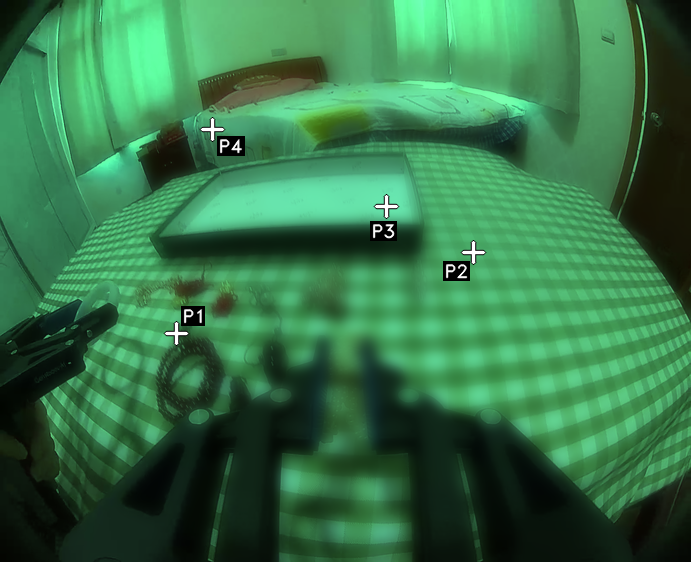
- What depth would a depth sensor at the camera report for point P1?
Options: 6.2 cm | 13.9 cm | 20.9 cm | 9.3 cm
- 20.9 cm
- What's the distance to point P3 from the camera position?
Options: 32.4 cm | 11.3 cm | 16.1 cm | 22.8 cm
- 32.4 cm
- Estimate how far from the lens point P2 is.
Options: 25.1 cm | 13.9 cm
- 25.1 cm
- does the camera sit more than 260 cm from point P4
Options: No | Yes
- No
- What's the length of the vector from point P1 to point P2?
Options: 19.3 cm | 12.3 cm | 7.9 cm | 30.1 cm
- 30.1 cm
